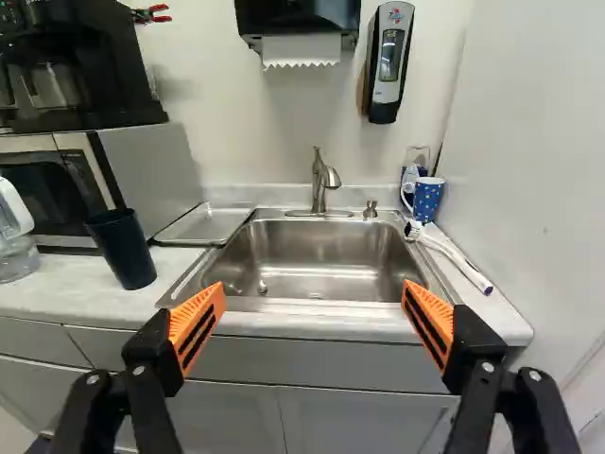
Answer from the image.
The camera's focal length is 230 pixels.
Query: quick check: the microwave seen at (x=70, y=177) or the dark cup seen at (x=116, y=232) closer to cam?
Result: The dark cup.
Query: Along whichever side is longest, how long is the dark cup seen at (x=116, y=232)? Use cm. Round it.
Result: About 18 cm.
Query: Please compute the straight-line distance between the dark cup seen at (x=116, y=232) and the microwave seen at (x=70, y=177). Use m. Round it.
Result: About 0.24 m.
